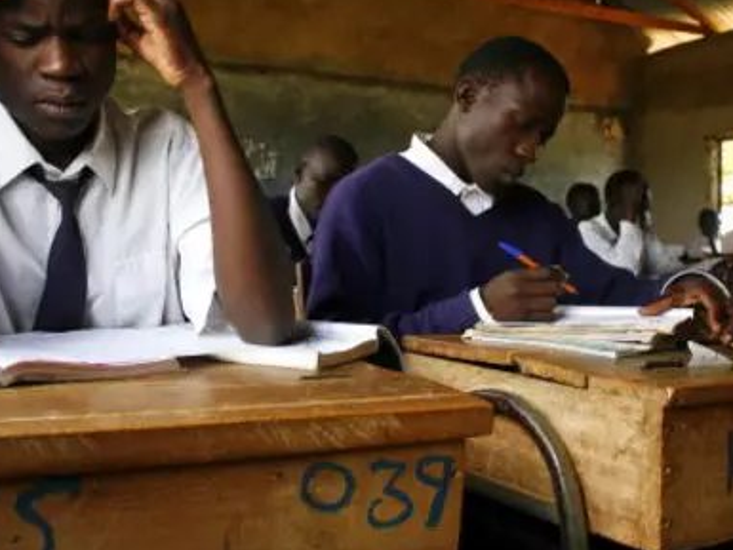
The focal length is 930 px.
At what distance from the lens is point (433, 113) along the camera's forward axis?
9.23m

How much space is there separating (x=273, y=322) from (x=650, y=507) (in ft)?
1.57

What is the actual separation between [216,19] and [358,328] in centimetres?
756

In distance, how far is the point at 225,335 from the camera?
3.75 feet

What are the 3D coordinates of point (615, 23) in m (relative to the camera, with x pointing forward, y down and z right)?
(10.23, -2.75, 2.72)

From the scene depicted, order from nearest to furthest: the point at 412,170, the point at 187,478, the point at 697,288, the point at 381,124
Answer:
the point at 187,478
the point at 697,288
the point at 412,170
the point at 381,124

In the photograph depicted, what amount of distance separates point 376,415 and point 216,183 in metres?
0.45

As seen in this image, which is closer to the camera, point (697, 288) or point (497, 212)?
point (697, 288)

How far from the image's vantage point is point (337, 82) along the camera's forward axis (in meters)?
8.74

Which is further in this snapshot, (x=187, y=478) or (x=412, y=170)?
(x=412, y=170)

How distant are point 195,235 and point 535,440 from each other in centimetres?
51

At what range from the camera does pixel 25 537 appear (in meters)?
0.68

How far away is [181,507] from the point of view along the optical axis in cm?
73

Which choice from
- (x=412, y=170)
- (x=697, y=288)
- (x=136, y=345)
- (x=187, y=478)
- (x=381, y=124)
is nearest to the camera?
(x=187, y=478)

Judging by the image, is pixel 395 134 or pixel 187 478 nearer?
pixel 187 478

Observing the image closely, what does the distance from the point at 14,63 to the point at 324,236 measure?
81 centimetres

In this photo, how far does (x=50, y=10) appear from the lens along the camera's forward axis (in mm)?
1063

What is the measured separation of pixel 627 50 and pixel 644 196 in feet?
17.2

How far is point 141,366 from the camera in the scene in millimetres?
944

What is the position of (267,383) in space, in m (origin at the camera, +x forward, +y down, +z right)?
(0.90, 0.10, -0.10)

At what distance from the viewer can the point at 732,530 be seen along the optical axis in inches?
44.8

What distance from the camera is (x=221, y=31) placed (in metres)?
8.23

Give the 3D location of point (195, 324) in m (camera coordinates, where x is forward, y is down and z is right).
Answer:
(1.18, 0.06, -0.22)
